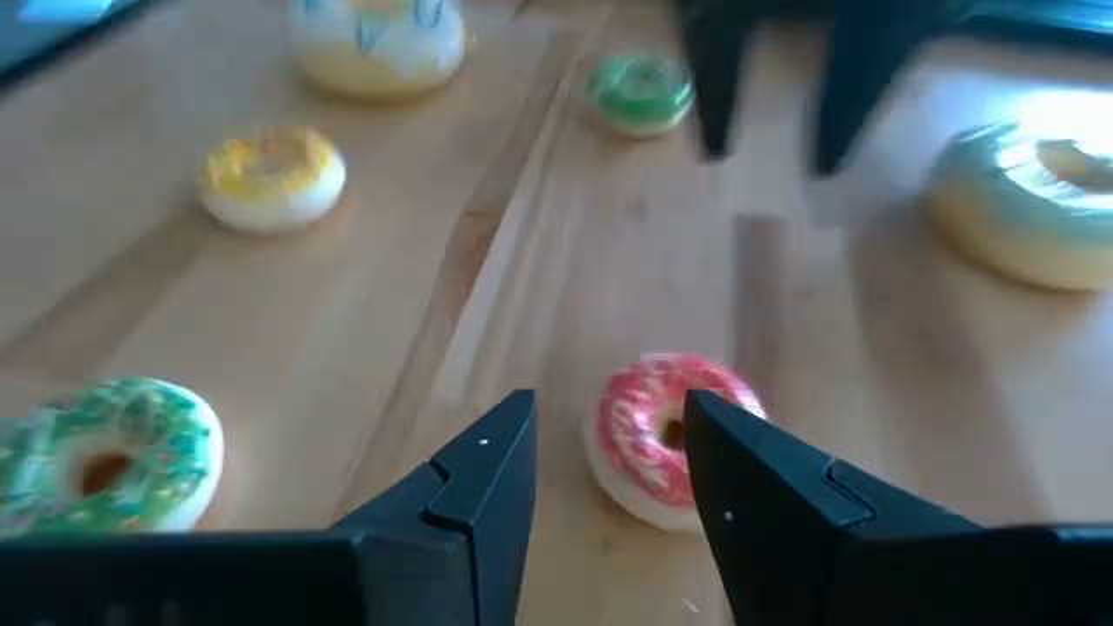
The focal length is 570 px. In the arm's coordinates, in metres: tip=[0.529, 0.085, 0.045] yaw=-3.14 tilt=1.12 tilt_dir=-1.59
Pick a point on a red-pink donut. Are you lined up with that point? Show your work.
Red-pink donut: at (635, 425)
Where the gripper would land if lowered straight down: (603, 500)
Error right in the picture ≈ 0.008 m
Error up in the picture ≈ 0.015 m
Picture right, in the arm's axes = (cos(yaw), sin(yaw)) = (cos(-3.14), sin(-3.14)) = (-1.000, -0.002)
Picture up, in the arm's axes = (-sin(yaw), cos(yaw)) = (0.002, -1.000)
Move = error right * picture right + error up * picture up = 0.008 * (-1.000, -0.002) + 0.015 * (0.002, -1.000) = (-0.008, -0.015) m
Goal = tip + move = (0.529, 0.085) + (-0.008, -0.015) = (0.521, 0.070) m
Distance to move = sqrt((-0.008)^2 + (-0.015)^2) = 0.017 m
Lined up (within 0.02 m)? 0.017 < 0.02, so yes
